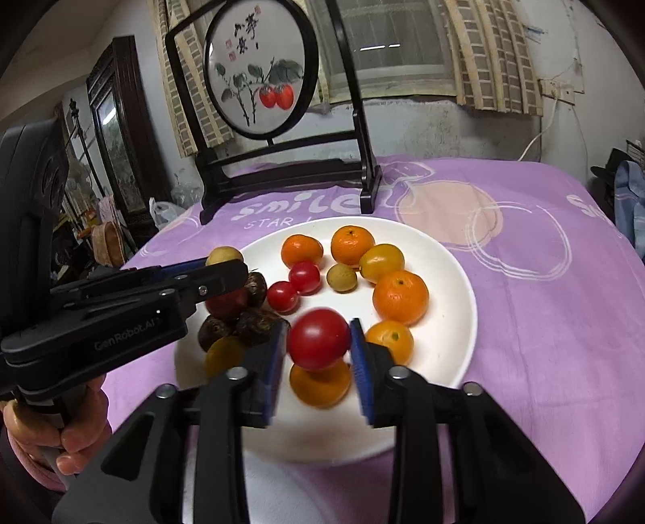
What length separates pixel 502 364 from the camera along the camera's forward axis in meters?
0.135

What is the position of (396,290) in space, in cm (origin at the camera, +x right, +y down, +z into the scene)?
(5.7, 2.0, 17.6)

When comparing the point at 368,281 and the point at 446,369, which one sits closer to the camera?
the point at 446,369

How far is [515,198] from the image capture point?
27.0cm

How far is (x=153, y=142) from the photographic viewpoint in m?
1.152

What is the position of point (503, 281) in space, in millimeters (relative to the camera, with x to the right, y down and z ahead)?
(176, 17, 189)

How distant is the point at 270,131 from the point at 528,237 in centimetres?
42.6

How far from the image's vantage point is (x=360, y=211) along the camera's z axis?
1.176 ft

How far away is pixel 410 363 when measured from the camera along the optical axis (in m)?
0.159

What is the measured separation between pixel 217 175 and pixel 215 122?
0.682 m

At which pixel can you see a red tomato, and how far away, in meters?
(319, 339), 0.103 meters

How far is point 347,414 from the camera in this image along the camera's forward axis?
140 mm

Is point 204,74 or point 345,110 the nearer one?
point 204,74

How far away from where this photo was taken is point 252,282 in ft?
0.716

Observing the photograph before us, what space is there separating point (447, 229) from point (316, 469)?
0.280 m

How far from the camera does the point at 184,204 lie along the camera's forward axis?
1351 millimetres

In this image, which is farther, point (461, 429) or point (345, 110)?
point (345, 110)

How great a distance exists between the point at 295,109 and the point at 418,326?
1.104ft
